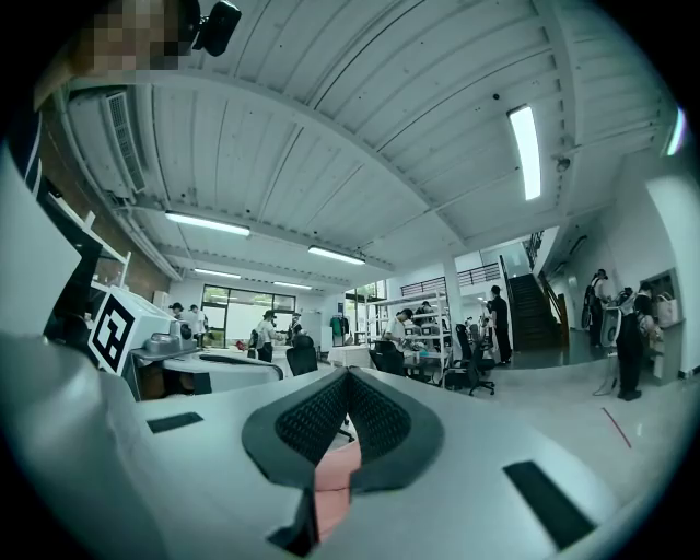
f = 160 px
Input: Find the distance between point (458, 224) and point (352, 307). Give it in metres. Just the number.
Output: 3.795
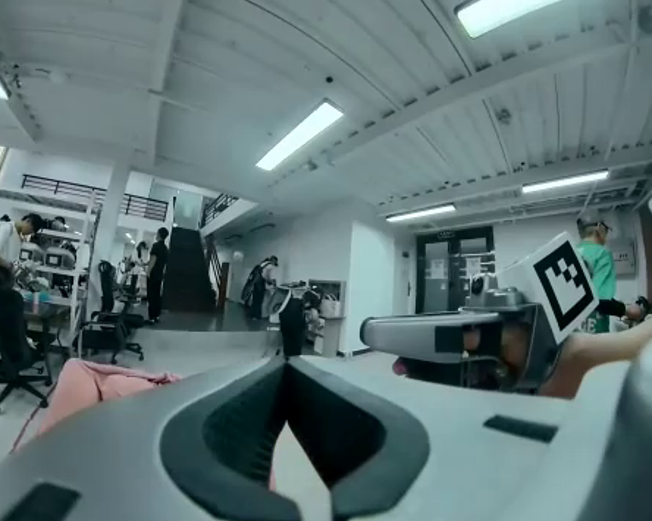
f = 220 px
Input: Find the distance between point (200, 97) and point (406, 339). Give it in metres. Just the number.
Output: 2.526
